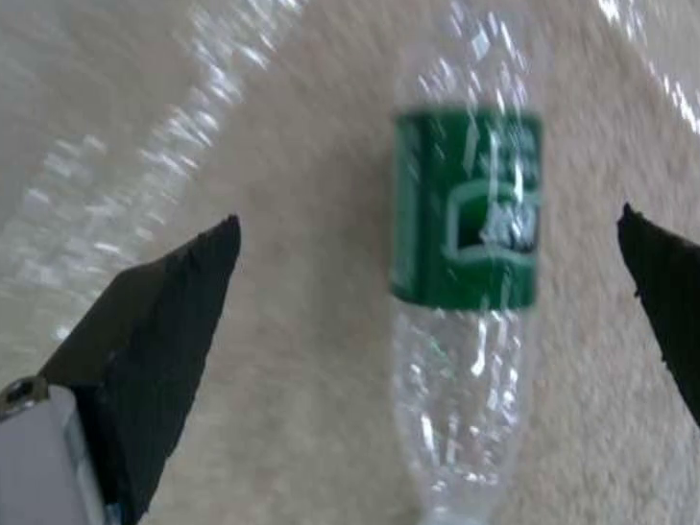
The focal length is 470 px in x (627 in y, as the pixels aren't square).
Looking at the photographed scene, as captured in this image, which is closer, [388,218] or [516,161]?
[516,161]

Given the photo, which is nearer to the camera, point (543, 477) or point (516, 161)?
point (516, 161)

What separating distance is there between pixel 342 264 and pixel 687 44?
206 mm

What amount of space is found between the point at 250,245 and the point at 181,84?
5.8cm

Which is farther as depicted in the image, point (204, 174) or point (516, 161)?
point (204, 174)

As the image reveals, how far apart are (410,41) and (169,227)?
0.123m

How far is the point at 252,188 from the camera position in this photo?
0.206 meters

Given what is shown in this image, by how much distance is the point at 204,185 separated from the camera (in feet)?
0.668

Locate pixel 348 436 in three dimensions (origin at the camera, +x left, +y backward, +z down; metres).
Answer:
(0.000, -0.210, 0.057)

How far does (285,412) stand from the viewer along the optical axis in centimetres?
20.7

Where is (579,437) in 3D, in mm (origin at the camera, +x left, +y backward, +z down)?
(-114, -224, 65)

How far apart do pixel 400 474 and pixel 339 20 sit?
0.514 feet

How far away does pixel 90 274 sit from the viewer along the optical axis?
19.8 cm

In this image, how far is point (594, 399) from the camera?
225 mm

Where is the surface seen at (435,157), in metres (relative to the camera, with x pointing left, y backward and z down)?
(-0.030, -0.162, -0.028)

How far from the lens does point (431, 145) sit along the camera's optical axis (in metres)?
0.162

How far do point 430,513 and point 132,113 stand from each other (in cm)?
18.1

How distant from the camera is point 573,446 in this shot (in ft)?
0.733

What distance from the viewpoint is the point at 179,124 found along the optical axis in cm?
20.2

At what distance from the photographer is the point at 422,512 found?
0.214 m

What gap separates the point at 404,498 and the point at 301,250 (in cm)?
9.6
